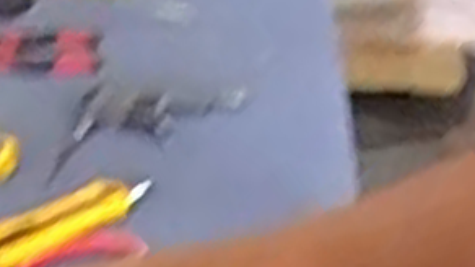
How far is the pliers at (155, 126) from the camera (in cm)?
99.8
